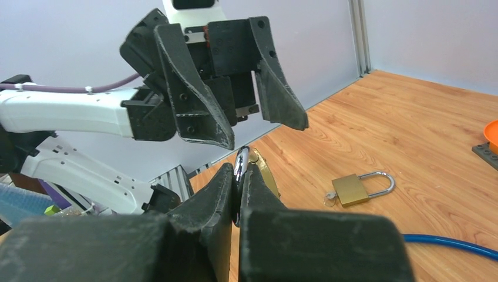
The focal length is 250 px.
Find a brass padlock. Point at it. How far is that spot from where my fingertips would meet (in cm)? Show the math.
Where the fingertips would meet: at (236, 170), depth ≈ 14.9 cm
Brass padlock: at (352, 194), depth ≈ 48.5 cm
Forward = object depth - fingertip depth = 48.5 - 14.9 = 33.6 cm
Right of the fingertips ≈ 21.0 cm
Down from the fingertips ≈ 8.7 cm
Distance = √(forward² + right² + down²) = √(33.6² + 21.0² + 8.7²) = 40.6 cm
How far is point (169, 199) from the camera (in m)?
0.49
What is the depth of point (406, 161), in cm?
51.1
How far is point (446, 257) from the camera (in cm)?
35.7
